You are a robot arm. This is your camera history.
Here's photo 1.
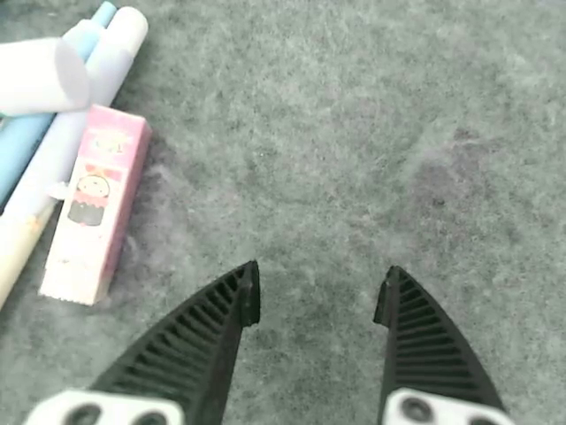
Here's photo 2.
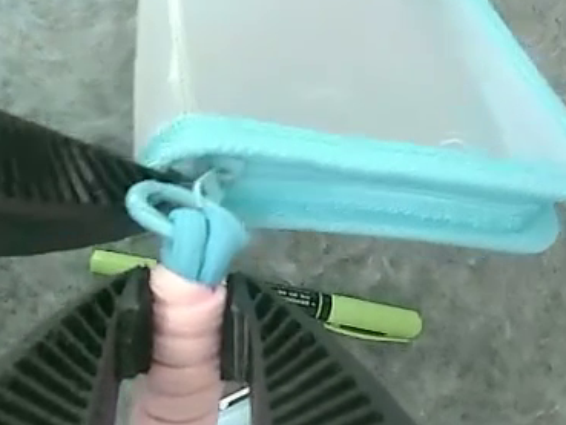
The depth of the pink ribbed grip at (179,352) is 130 mm.
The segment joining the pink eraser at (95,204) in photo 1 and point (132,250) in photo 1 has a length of 23 mm.
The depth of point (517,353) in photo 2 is 326 mm.
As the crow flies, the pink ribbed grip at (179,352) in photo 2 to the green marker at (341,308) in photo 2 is 176 mm.
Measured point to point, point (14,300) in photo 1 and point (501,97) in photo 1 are 189 mm apart.
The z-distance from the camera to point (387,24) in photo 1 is 158 mm.
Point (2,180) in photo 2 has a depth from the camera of 117 mm.
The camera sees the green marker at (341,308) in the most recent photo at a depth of 300 mm.
